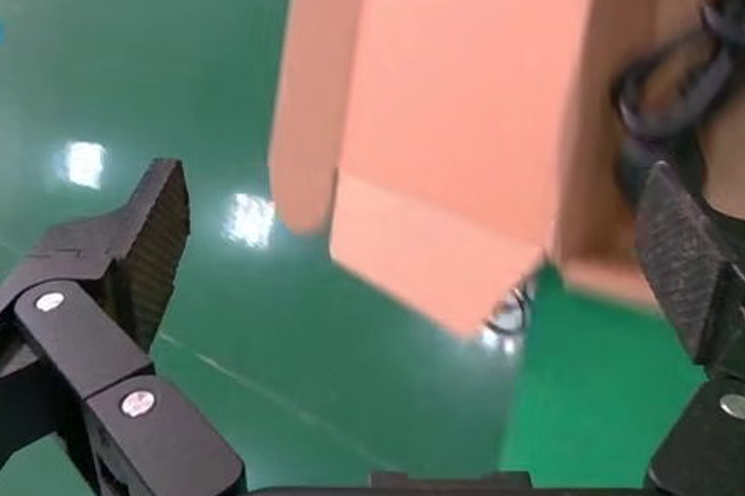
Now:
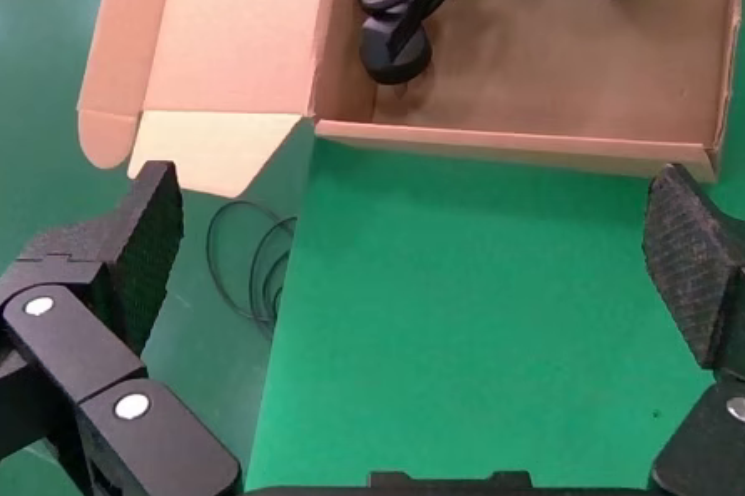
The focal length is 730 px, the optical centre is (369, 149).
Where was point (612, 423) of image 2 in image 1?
out of view
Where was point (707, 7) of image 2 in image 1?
out of view
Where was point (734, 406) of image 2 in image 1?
on the gripper
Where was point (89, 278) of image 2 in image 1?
on the gripper
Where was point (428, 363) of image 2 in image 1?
out of view
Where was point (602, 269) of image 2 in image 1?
out of view
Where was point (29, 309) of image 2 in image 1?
on the gripper
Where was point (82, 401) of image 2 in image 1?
on the gripper
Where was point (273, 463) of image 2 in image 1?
out of view
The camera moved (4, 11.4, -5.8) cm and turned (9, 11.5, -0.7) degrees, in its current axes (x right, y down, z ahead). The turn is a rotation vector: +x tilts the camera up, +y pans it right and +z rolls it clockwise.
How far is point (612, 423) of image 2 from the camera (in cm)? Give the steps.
In image 1: out of view, so can't triangulate
Estimated depth ≈ 31.8 cm
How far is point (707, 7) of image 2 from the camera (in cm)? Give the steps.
In image 1: out of view, so can't triangulate
Estimated depth ≈ 32.5 cm
